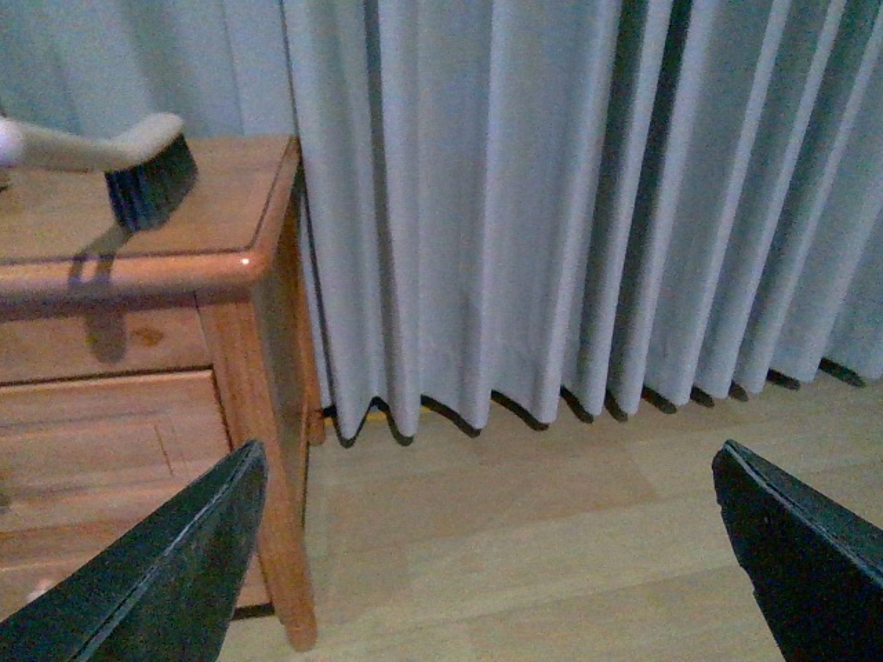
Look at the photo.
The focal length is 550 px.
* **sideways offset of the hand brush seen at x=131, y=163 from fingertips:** 242 mm to the left
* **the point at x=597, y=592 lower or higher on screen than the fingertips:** lower
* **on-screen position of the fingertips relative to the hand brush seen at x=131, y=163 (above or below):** below
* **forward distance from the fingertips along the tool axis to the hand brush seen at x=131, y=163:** 343 mm
